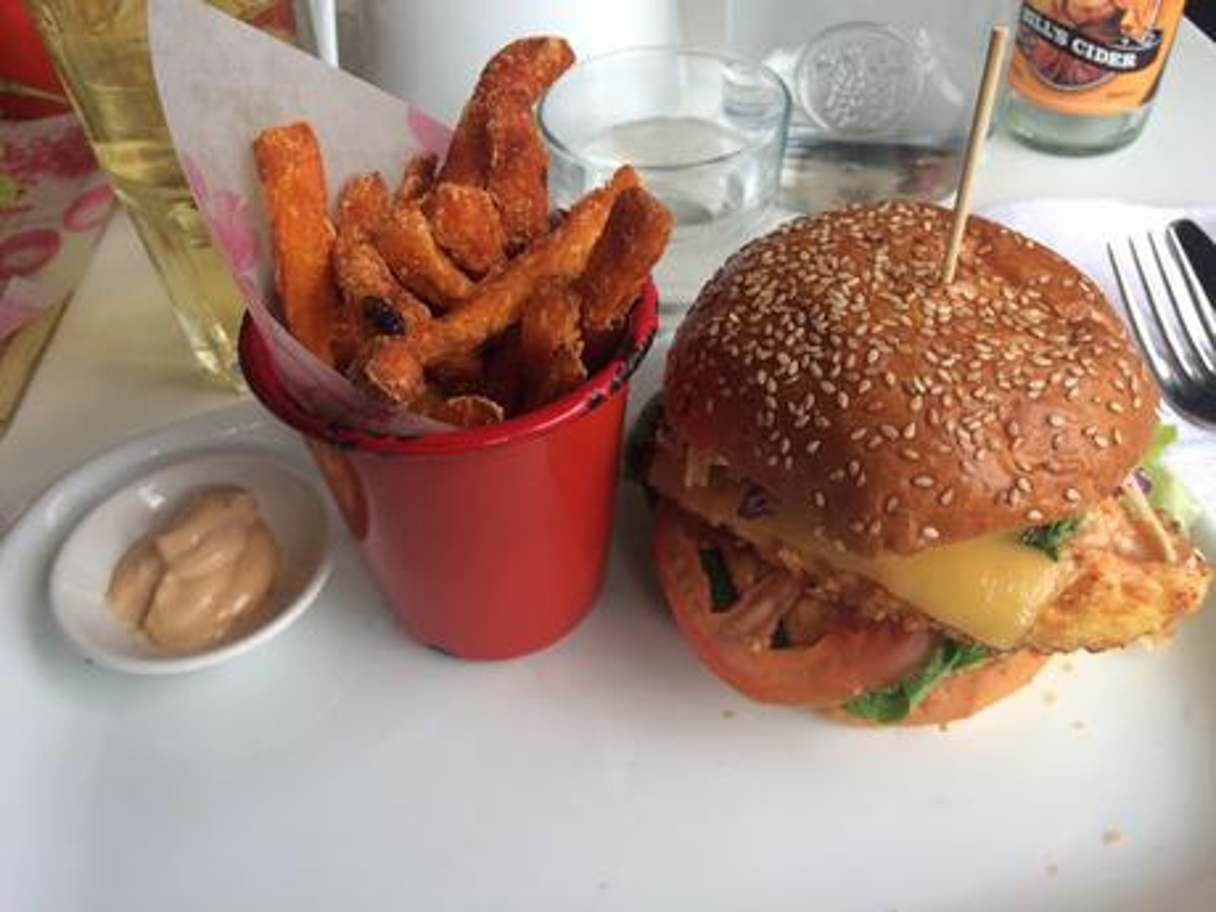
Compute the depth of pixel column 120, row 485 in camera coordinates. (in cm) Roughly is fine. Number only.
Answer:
48
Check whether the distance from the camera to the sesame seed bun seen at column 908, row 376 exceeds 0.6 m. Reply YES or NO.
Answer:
NO
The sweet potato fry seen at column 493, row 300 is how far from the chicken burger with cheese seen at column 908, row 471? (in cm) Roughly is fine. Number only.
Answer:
10
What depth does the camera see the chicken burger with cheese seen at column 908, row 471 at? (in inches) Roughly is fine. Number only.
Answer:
16
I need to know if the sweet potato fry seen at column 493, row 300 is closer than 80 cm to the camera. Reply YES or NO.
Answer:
YES
